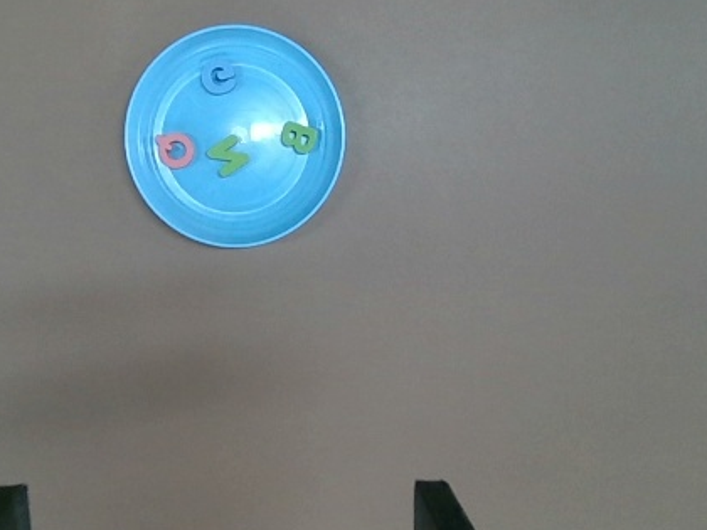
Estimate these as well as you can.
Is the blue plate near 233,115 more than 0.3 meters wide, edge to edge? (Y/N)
N
